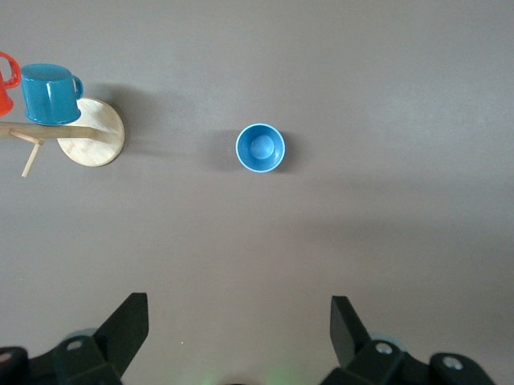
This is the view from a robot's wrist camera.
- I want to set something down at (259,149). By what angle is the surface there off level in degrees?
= 2
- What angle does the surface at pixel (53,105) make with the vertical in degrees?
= 39
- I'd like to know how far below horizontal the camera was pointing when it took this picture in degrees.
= 80
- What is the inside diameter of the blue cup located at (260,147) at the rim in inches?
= 3
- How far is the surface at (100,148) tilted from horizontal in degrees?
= 1
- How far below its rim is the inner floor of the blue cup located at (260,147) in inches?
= 2
